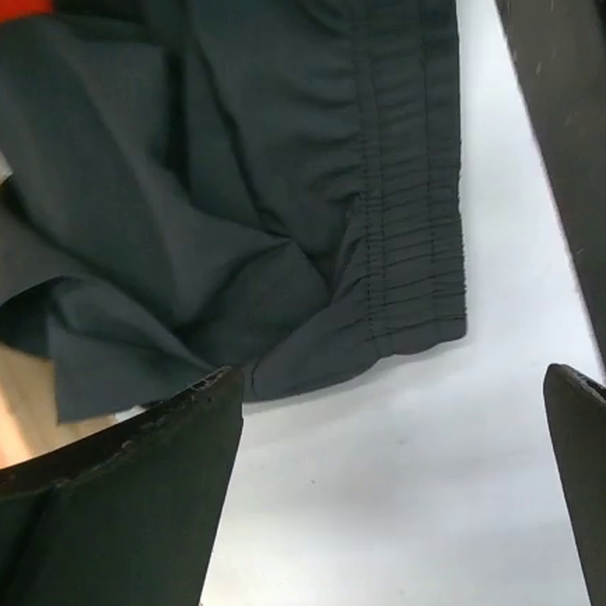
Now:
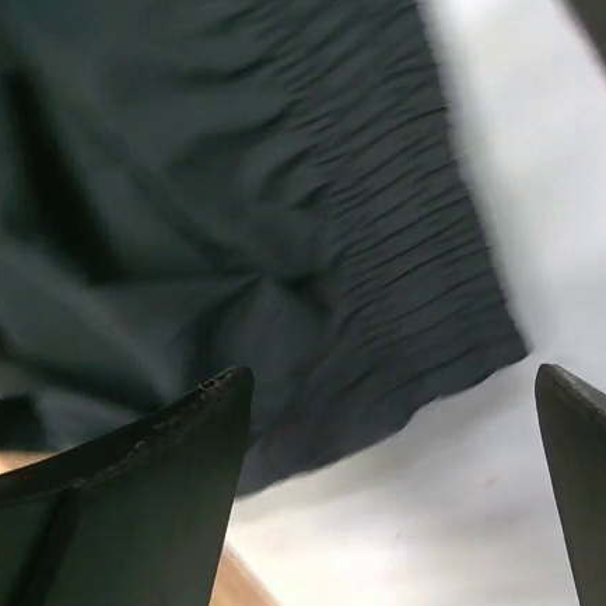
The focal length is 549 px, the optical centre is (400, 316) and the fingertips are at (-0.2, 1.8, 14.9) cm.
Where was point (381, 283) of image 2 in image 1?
[384, 263]
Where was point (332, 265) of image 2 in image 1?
[349, 246]
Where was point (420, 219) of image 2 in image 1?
[423, 228]
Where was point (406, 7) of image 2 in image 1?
[453, 102]
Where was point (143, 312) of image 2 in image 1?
[207, 241]
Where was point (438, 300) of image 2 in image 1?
[421, 282]
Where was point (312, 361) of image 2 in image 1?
[317, 306]
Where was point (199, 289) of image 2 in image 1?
[249, 236]
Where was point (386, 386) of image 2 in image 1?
[370, 333]
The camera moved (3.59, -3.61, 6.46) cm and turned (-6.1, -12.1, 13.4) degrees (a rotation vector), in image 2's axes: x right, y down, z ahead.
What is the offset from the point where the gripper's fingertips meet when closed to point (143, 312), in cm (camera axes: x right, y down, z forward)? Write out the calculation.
Same point in image 1: (207, 241)
Lens distortion: small
Without the rotation = (207, 241) rotated by (6.1, 12.1, -13.4) degrees = (309, 219)
Disparity in x = 309 - 143 = 166 px
Pixels from centre = 309 - 400 = -91 px
Depth = (focal length * move right - pixels from centre * move ahead) / disparity = (549 * 3.59 - (-91) * 6.46) / 166 = (1970.91 - (-587.86)) / 166 = 2558.77 / 166 = 15.4 cm
Right of the camera = (x - centre x) * depth / focal length = (143 - 400) * 15.4 / 549 = -7.2 cm
Down from the camera = (y - centre y) * depth / focal length = (312 - 316) * 15.4 / 549 = -0.1 cm
Offset = (right, down, depth) - fingertips = (-7.2, -0.1, 15.4) - (-0.2, 1.8, 14.9) = (-7.0, -1.9, 0.5) cm
Between the fingers? no
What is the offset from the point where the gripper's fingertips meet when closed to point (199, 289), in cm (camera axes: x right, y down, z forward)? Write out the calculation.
Same point in image 1: (249, 236)
Lens distortion: small
Without the rotation = (249, 236) rotated by (6.1, 12.1, -13.4) degrees = (345, 203)
Disparity in x = 345 - 199 = 146 px
Pixels from centre = 345 - 400 = -55 px
Depth = (focal length * move right - pixels from centre * move ahead) / disparity = (549 * 3.59 - (-55) * 6.46) / 146 = (1970.91 - (-355.3)) / 146 = 2326.21 / 146 = 15.9 cm
Right of the camera = (x - centre x) * depth / focal length = (199 - 400) * 15.9 / 549 = -5.8 cm
Down from the camera = (y - centre y) * depth / focal length = (289 - 316) * 15.9 / 549 = -0.8 cm
Offset = (right, down, depth) - fingertips = (-5.8, -0.8, 15.9) - (-0.2, 1.8, 14.9) = (-5.6, -2.6, 1.0) cm
Between the fingers? no
